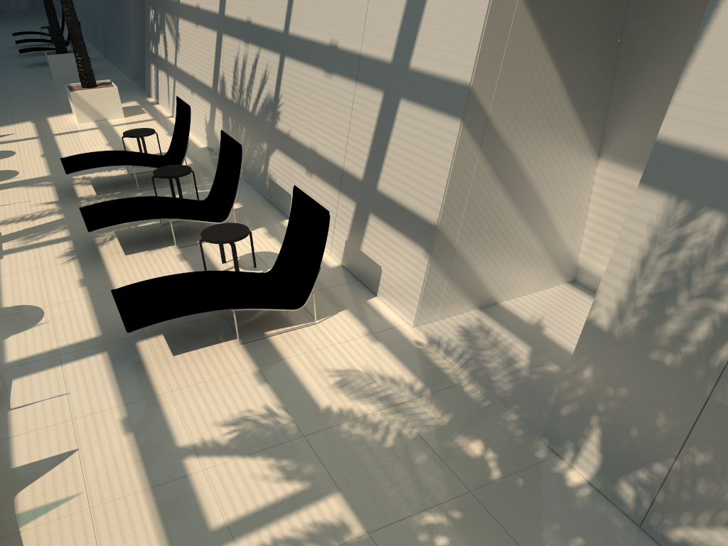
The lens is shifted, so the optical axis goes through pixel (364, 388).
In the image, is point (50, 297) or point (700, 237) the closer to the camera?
point (700, 237)

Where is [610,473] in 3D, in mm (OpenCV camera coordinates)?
(1712, 589, 4307)

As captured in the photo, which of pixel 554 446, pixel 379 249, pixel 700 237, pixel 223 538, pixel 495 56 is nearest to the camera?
pixel 700 237

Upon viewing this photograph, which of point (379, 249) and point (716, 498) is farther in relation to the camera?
point (379, 249)

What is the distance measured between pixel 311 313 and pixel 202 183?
16.0ft

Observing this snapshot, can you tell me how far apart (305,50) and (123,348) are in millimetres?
4511

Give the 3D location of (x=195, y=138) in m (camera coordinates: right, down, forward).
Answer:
(-3.39, -5.04, 12.49)

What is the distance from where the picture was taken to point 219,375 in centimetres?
571

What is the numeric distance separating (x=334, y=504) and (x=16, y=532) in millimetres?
2179

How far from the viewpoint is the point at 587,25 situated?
5.38 meters

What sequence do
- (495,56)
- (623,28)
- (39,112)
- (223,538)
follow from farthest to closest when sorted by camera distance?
(39,112), (623,28), (495,56), (223,538)

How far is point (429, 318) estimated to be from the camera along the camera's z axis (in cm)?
634

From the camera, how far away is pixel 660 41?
5290mm

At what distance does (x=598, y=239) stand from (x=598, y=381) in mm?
2836

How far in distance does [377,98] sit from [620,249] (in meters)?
3.53

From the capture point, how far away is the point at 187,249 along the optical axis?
26.3 ft

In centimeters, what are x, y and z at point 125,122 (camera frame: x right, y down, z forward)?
(-528, -588, 1371)

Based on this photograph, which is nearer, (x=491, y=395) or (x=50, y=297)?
(x=491, y=395)

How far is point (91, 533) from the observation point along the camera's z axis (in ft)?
13.8

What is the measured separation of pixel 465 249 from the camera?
6.08 m

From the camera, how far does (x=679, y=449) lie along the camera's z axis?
383cm

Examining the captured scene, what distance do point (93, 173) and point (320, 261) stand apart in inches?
270

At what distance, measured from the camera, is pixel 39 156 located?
11.7 m
